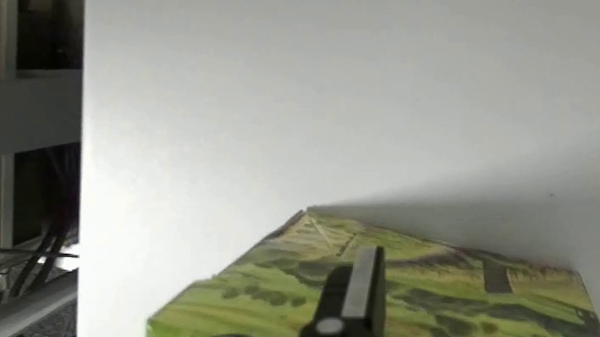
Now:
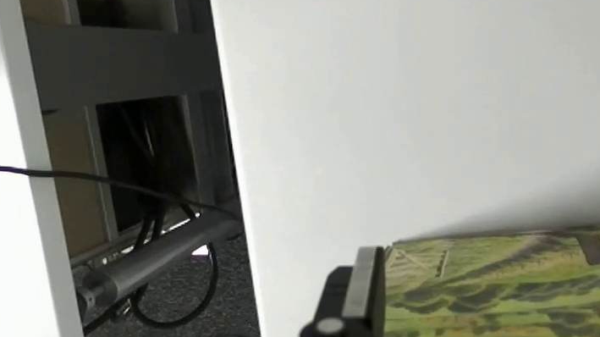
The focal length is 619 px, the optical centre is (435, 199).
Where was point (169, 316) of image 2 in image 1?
hidden
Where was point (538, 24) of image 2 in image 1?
out of view
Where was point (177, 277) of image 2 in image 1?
hidden
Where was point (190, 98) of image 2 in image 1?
hidden
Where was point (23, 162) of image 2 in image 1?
out of view
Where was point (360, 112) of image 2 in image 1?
out of view
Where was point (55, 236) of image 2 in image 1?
out of view
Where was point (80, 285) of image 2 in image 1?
out of view
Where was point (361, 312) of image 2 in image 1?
on the gripper
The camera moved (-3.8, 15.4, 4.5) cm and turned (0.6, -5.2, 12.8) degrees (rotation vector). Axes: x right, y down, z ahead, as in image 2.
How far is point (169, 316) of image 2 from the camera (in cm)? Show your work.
Same point in image 1: hidden, so can't triangulate
Depth by eye ~ 133.9 cm
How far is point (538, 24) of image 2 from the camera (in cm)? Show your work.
Same point in image 1: out of view, so can't triangulate
Depth by eye ~ 25.5 cm
